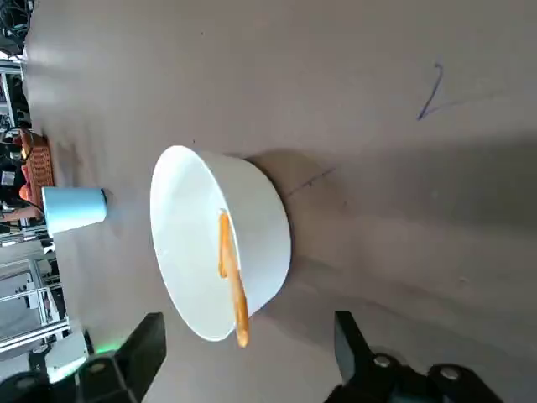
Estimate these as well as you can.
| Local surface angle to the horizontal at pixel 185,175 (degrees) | 64 |
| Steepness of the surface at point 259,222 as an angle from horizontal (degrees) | 76 |
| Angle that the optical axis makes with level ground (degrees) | 38 |
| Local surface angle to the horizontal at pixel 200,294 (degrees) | 57 |
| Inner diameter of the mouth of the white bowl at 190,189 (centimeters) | 11.2 |
